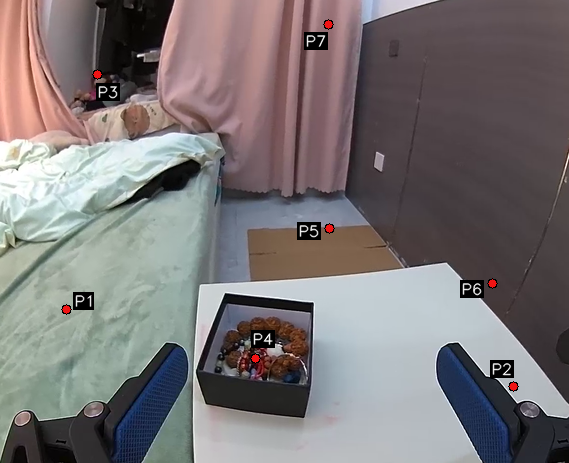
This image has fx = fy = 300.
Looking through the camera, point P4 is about 0.28 metres away.
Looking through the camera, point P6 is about 0.74 metres away.
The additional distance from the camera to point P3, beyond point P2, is 1.49 metres.
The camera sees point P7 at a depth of 1.39 metres.
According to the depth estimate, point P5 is 1.59 metres from the camera.
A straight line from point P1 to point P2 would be 0.64 metres long.
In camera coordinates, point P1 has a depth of 0.36 metres.
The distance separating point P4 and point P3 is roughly 2.46 metres.
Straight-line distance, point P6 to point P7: 1.53 metres.
